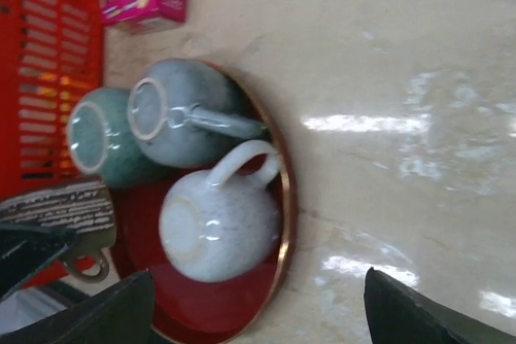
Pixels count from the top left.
Query: How much distance separates the camera from the white mug located at (x=219, y=219)? In centimeters, please.
Result: 31.2 centimetres
Query: Grasp planning: width of the white mug located at (x=219, y=219)? In centimeters, please.
Result: 10.1 centimetres
Query: For the log: distance between the white mug located at (x=219, y=219) and the grey cup located at (x=187, y=111)? In centimeters, please.
Result: 9.2 centimetres
